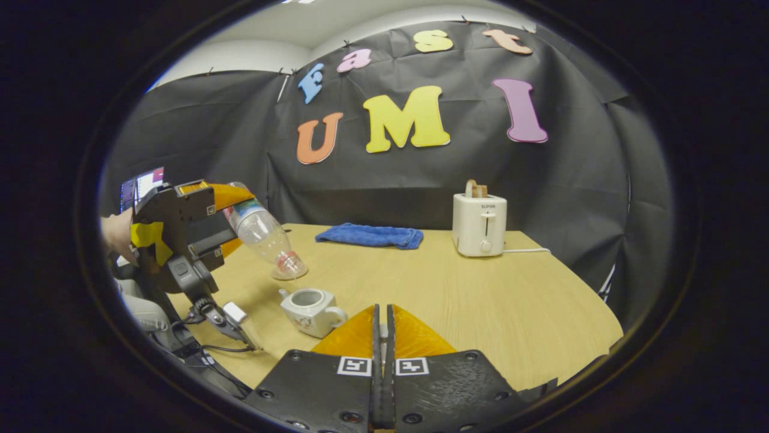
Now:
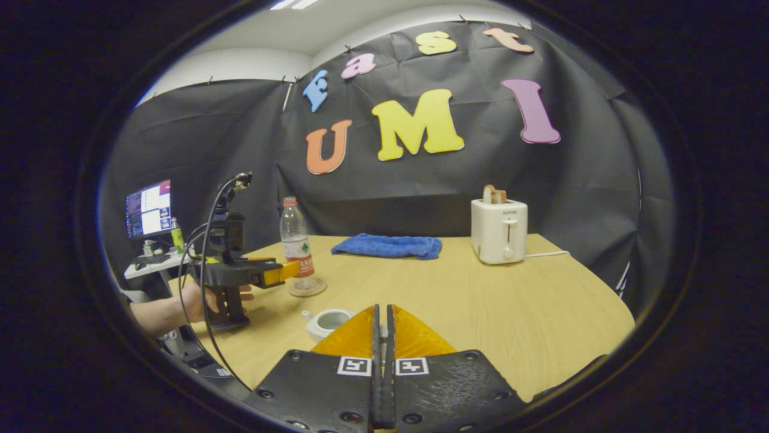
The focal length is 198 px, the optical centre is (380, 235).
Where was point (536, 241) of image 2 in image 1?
[516, 237]
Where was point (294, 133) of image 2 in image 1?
[286, 123]
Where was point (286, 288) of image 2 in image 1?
[268, 272]
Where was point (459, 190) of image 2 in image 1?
[443, 184]
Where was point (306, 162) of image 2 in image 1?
[297, 152]
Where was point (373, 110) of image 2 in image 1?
[365, 104]
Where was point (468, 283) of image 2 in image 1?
[444, 273]
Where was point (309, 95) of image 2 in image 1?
[304, 87]
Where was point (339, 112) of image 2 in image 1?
[331, 104]
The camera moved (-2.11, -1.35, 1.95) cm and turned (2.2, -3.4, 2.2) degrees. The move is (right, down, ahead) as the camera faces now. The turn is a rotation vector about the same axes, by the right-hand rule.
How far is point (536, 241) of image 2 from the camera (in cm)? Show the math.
Match in image 1: (516, 237)
Lens distortion: too large to triangulate
Estimated depth ≈ 55.2 cm
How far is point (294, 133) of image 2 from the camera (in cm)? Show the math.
Match in image 1: (286, 123)
Lens distortion: too large to triangulate
Estimated depth ≈ 106.8 cm
